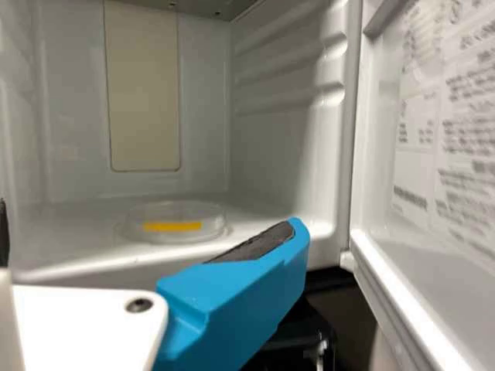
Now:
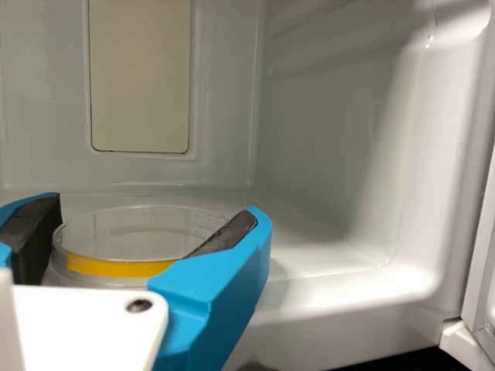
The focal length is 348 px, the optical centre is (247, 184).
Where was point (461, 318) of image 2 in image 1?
[349, 249]
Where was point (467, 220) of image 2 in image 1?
[345, 195]
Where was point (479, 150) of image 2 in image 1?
[346, 160]
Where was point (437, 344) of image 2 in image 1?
[338, 264]
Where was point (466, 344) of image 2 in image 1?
[351, 256]
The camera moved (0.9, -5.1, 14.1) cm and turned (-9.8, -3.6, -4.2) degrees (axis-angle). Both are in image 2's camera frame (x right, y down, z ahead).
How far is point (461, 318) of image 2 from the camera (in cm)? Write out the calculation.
In image 1: (349, 249)
Lens distortion: small
With the camera's turn undone = (349, 249) rotated by (9.8, 3.6, 4.2) degrees = (368, 198)
Shift in y = 198 − 318 = -120 px
Pixels from centre = 198 − 184 = 14 px
Depth = (focal length × move down − pixels from centre × move ahead) / shift = (348 × (-5.1) − 14 × 14.1) / (-120) = (-1774.8 − 197.4) / (-120) = -1972.2 / (-120) = 16.4 cm
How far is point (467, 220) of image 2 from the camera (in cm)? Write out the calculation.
In image 1: (345, 195)
Lens distortion: small
With the camera's turn undone = (345, 195) rotated by (9.8, 3.6, 4.2) degrees = (371, 143)
Shift in x = 371 − 467 = -96 px
Pixels from centre = 371 − 247 = 124 px
Depth = (focal length × move right − pixels from centre × move ahead) / shift = (348 × 0.9 − 124 × 14.1) / (-96) = (313.2 − 1748.4) / (-96) = -1435.2 / (-96) = 15.0 cm
